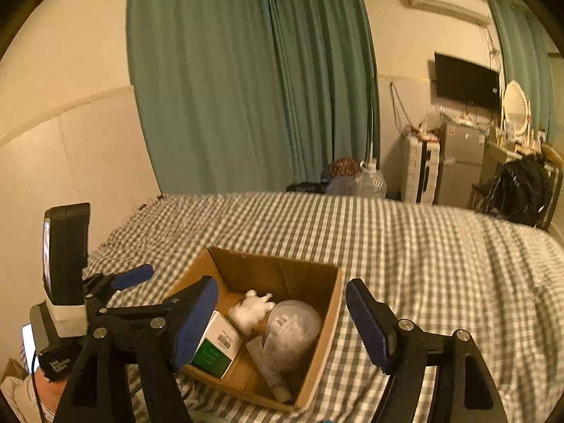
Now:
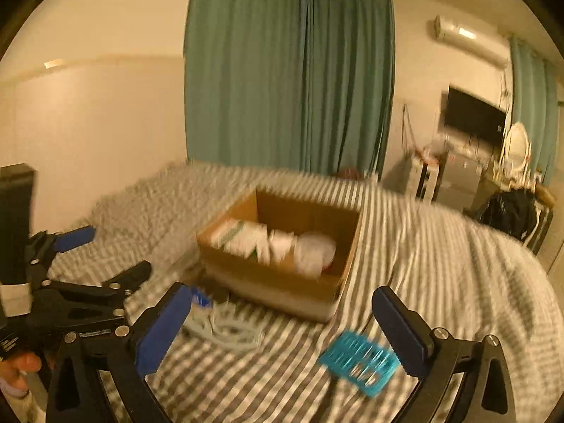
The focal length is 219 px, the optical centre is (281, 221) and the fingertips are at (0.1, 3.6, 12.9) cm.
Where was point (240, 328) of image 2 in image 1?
[209, 421]
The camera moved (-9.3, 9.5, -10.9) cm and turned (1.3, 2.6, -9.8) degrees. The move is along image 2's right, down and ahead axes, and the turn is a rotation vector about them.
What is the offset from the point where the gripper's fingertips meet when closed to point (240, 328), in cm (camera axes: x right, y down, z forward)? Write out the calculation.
Match in image 1: (209, 421)
Lens distortion: too large to triangulate
Depth: about 28.9 cm
Right of the camera: about -6.0 cm
Down from the camera: about 15.7 cm
Offset = (right, down, depth) - fingertips = (-6.0, 15.7, 28.9) - (0.1, 3.6, 12.9) = (-6.1, 12.1, 16.0) cm
Would the fingertips close on that exact spot? no
